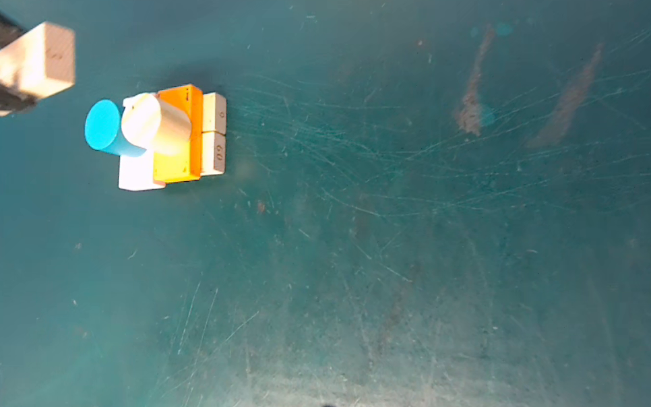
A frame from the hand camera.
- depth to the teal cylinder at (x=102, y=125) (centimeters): 27
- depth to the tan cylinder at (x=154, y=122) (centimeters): 25
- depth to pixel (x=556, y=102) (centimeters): 24
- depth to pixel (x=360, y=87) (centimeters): 28
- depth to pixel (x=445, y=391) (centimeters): 24
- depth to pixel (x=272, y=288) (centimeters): 28
